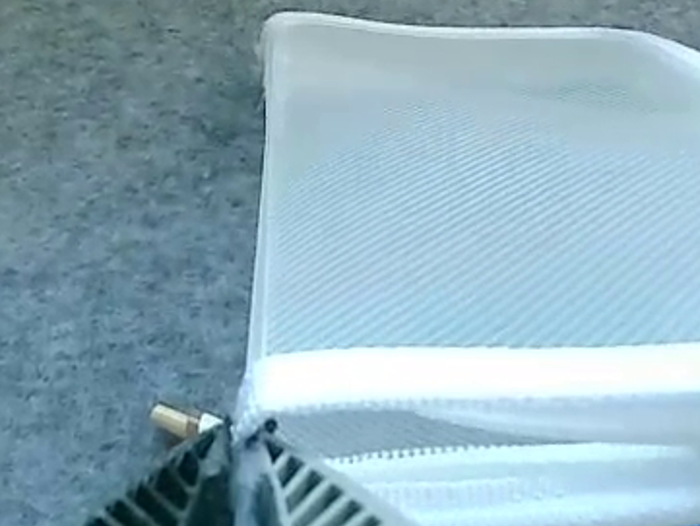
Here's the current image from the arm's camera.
Question: Report the depth value at the point at column 70, row 109. No need to be exact.
Answer: The point at column 70, row 109 sits 293 millimetres from the camera.

Question: is the camera less than 400 millimetres away from the point at column 103, row 144
Answer: Yes.

Question: Estimate the distance between the camera and the point at column 392, row 43. No need to be exact.
Answer: The camera sees the point at column 392, row 43 at a depth of 300 millimetres.

Question: Is the point at column 551, row 20 at a shallower depth than the point at column 681, row 480?
Answer: No.

Question: The point at column 309, row 493 is how far from the camera? No need to be exact.
Answer: Measured from the camera, the point at column 309, row 493 is 110 millimetres away.

Question: Give the 3D distance separating the point at column 669, row 365 and the point at column 392, row 43. No need to be exact.
Answer: The segment joining the point at column 669, row 365 and the point at column 392, row 43 has a length of 194 millimetres.

Question: depth of the point at column 669, row 365
No need to be exact.
Answer: Seen from the camera, the point at column 669, row 365 lies at a depth of 129 millimetres.

